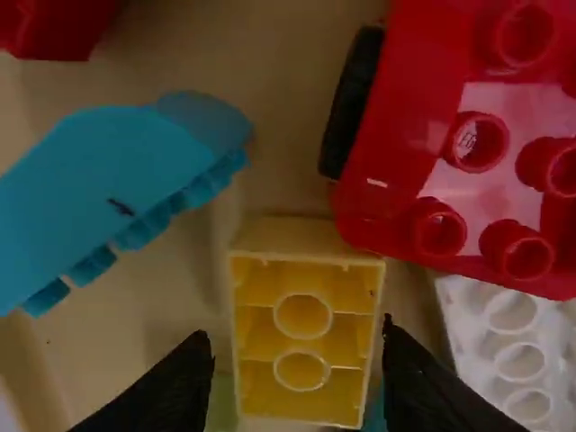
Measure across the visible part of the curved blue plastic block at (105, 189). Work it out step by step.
Actual size: about 2.6 cm
Edges: (59, 122), (142, 244)
Size in pixels = sqrt((142 - 59)^2 + (244 - 122)^2) = 148 px
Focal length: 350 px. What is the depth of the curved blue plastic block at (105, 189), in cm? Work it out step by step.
Depth = focal length * actual size / size in pixels = 350 * 2.6 / 148 = 6.1 cm
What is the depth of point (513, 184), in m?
0.063
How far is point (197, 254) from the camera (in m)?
0.099
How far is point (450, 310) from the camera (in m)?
0.085
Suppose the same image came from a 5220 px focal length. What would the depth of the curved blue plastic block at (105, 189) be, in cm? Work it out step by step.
Depth = focal length * actual size / size in pixels = 5220 * 2.6 / 148 = 91.7 cm
